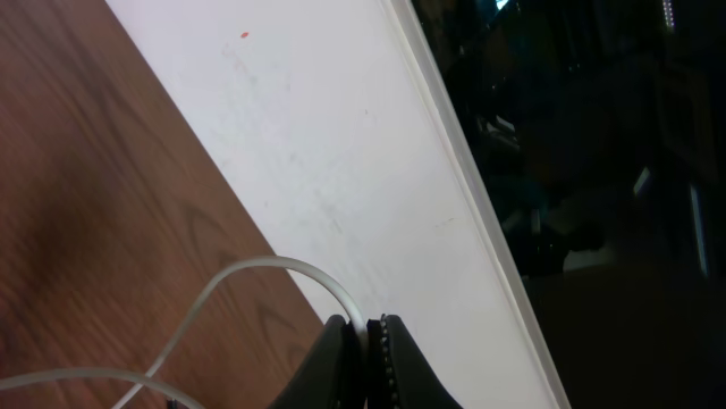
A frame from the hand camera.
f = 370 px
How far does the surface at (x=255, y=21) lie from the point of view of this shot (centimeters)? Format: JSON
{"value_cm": 48.6}

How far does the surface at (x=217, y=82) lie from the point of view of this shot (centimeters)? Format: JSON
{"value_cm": 54.0}

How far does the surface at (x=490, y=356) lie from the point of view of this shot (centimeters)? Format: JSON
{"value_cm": 67.6}

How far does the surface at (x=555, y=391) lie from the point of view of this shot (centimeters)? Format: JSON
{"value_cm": 70.3}

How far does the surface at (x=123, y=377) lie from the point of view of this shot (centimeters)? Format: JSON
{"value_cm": 38.7}

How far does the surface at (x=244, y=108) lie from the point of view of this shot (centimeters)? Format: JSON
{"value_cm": 55.1}

